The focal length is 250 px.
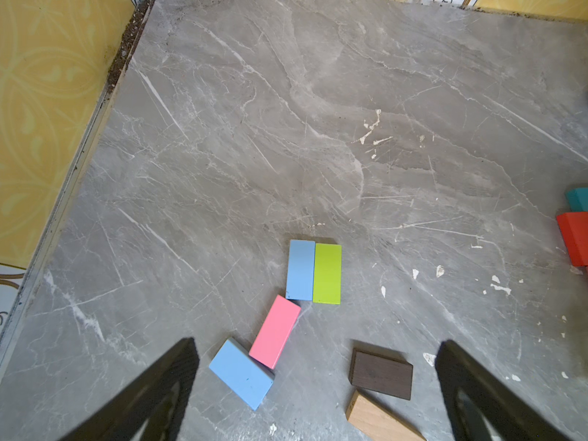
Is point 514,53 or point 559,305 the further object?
point 514,53

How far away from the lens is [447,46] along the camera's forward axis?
1.220 ft

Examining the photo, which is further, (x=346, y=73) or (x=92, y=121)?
(x=92, y=121)

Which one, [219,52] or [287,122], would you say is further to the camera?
[219,52]

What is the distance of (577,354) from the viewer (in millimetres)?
251

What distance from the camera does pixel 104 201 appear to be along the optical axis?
1.043 feet

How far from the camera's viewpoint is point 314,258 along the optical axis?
27.5 cm

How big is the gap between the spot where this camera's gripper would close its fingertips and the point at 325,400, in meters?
0.200

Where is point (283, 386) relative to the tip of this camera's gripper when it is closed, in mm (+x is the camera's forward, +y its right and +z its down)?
(162, -16, 110)

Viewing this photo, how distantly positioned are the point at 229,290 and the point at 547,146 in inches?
18.22

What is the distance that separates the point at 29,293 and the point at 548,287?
590 mm

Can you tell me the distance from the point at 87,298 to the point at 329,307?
264 millimetres

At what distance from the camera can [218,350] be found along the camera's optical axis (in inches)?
10.61

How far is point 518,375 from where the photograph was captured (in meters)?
0.249

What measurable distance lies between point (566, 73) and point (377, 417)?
54.0 cm

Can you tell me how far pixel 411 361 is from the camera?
0.257m

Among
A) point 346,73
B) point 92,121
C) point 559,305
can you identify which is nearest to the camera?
point 559,305

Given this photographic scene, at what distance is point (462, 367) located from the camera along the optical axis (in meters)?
0.072

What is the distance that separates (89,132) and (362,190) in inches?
15.81

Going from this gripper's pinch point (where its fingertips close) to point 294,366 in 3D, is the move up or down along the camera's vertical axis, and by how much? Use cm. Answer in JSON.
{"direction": "down", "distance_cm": 9.4}

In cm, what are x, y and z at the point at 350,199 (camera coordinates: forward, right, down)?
(30.8, 7.3, -2.5)

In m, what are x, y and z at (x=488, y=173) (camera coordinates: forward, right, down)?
(0.311, 0.264, -0.060)

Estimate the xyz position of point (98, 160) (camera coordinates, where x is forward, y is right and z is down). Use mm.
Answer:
(333, -248, -73)

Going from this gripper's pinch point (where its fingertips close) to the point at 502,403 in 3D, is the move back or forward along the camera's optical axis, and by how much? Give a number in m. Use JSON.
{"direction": "back", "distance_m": 0.038}

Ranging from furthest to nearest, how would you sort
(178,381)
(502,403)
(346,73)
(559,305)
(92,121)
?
(92,121)
(346,73)
(559,305)
(178,381)
(502,403)

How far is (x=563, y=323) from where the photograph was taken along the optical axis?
10.23 inches

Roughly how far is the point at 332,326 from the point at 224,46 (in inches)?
15.87
